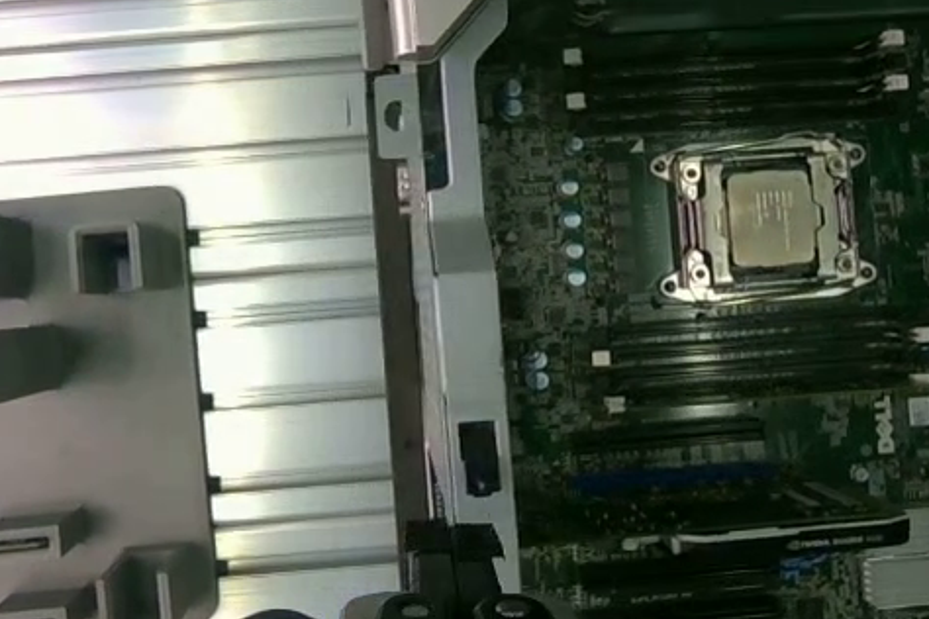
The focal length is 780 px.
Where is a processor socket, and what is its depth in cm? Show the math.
Position in the image: (767, 208)
Edges: (676, 224), (854, 212)
Size in pixels = √((854 − 676)² + (224 − 212)²) = 178 px
True size ≈ 8.4 cm
Depth = focal length × true size / size in pixels = 780 × 8.4 / 178 = 36.8 cm
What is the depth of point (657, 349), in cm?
35.6
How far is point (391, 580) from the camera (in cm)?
37.1
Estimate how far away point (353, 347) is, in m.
0.374
